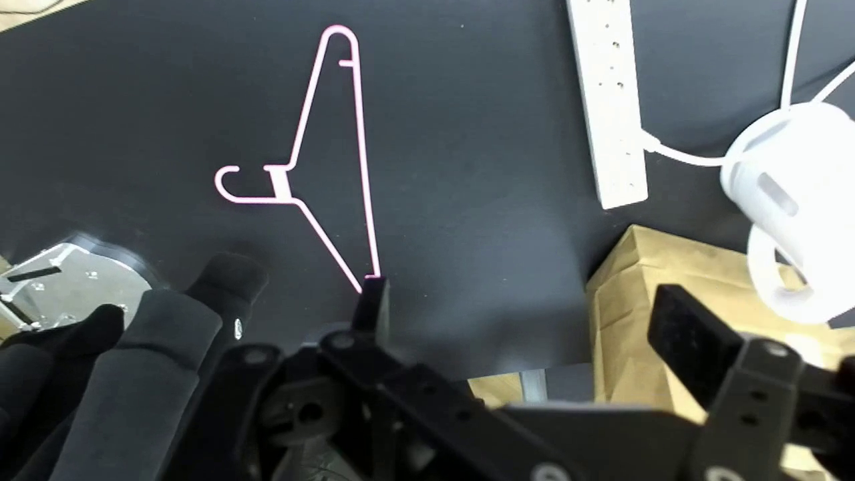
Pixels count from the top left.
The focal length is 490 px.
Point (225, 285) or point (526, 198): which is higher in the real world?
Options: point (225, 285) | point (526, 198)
point (225, 285)
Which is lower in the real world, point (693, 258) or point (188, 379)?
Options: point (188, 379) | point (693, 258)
point (693, 258)
